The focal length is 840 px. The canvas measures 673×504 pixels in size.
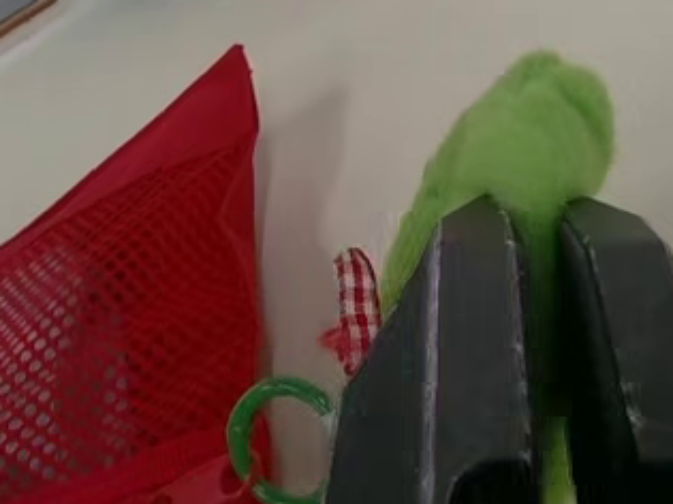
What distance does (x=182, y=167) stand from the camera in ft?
0.816

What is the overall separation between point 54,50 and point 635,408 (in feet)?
1.541

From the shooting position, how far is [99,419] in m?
0.212

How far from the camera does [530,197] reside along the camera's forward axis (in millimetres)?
88

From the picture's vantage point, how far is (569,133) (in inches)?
3.77

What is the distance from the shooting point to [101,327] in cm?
23.1

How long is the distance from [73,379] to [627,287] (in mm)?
184

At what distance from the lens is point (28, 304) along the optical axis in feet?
0.831

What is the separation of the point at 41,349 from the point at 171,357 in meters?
0.049

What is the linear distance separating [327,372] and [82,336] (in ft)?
0.271

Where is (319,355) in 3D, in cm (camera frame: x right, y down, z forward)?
(-0.3, 2.3, 18.8)

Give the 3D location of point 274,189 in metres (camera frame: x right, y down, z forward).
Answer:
(-0.017, -0.019, 0.246)

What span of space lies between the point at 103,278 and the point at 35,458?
0.049 meters

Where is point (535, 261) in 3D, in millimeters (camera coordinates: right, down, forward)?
(20, 1, 82)

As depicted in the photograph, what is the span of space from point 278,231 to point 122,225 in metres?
0.047

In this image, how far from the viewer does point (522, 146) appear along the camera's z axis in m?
0.094

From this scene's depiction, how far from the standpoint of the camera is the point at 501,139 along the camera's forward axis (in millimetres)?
95

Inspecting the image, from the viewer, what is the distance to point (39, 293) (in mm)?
253
